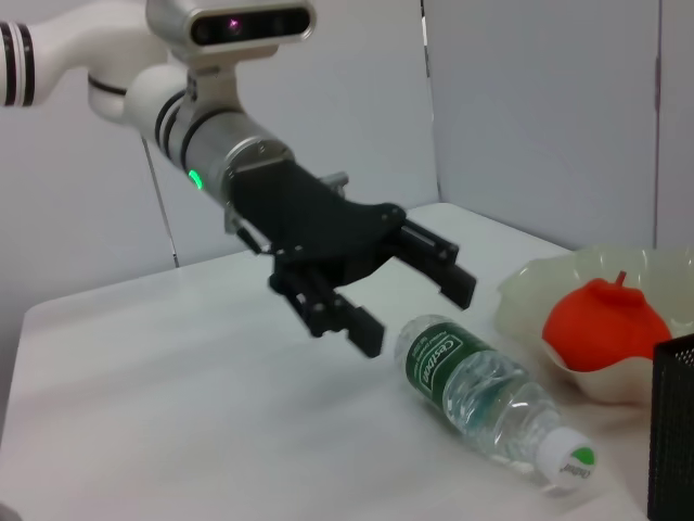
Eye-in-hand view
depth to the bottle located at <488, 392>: 40.8 centimeters
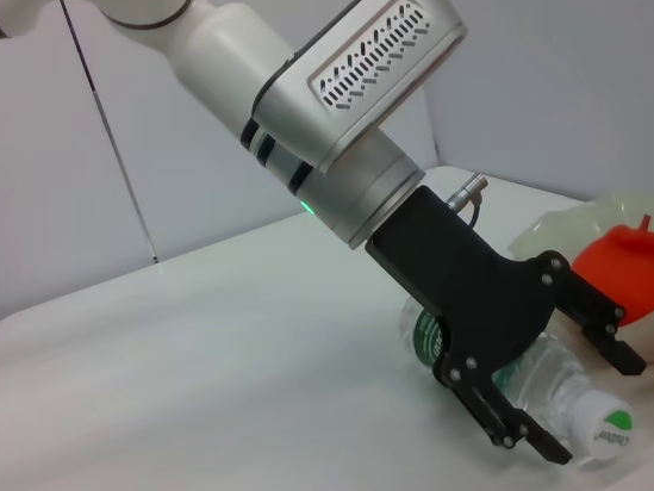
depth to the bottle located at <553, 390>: 37.5 centimeters
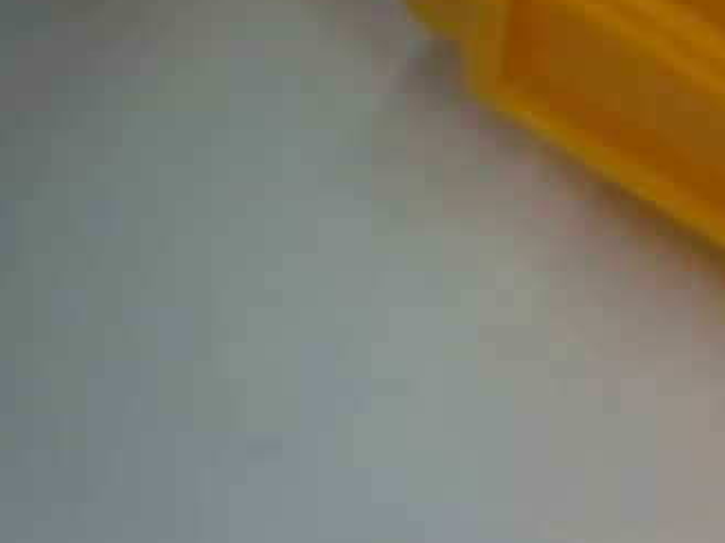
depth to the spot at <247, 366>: 20.5 centimeters
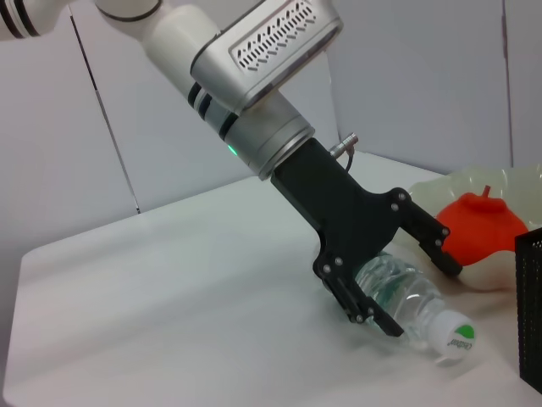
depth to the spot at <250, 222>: 73.5 centimeters
